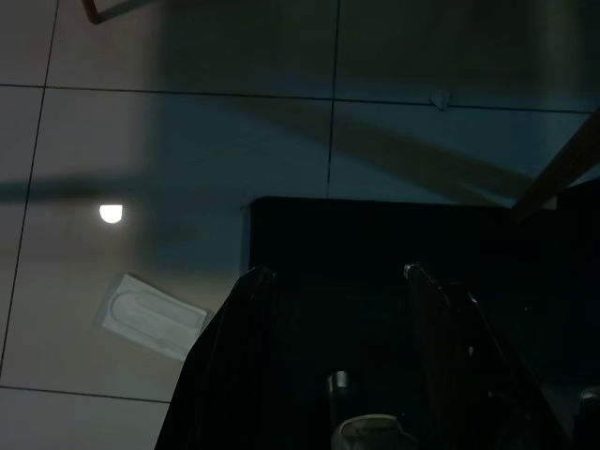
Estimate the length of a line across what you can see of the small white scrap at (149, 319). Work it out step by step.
Physical span ≈ 10.0 cm
Endpoints: (139, 343), (163, 292)
Span in pixels = sqrt((163 - 139)^2 + (343 - 292)^2) = 56 px
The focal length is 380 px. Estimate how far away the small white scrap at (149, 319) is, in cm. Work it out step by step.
Depth = focal length * physical span / span in pixels = 380 * 10.0 / 56 = 67.9 cm
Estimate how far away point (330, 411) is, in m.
0.659
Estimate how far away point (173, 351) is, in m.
0.690
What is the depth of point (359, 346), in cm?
68.4
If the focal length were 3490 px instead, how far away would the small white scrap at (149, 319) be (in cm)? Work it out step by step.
Depth = focal length * physical span / span in pixels = 3490 * 10.0 / 56 = 623.2 cm
